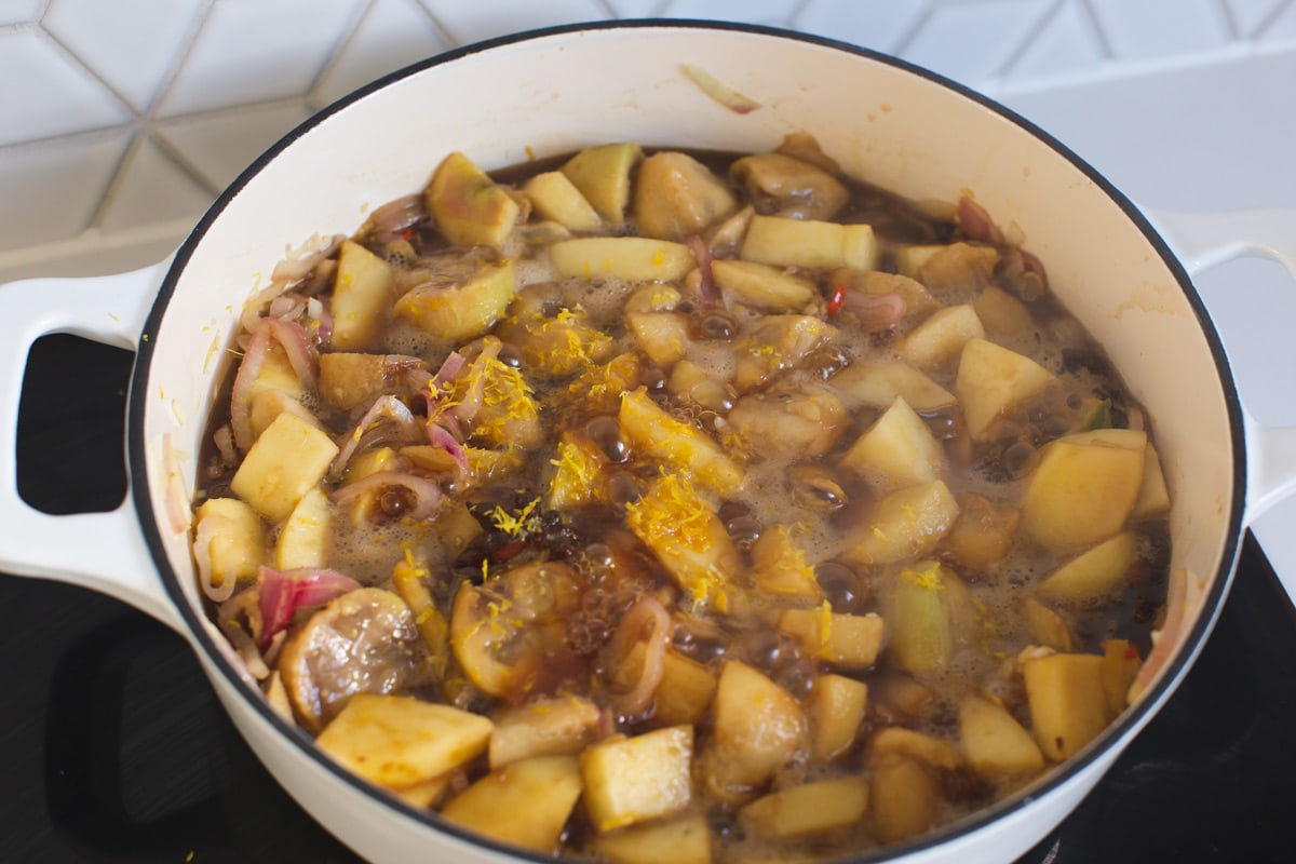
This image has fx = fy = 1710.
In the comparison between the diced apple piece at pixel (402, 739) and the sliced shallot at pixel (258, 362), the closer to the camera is the diced apple piece.
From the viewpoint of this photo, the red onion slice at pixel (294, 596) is 43.1 cm away.
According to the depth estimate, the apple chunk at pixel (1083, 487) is 46.0 cm from the camera.
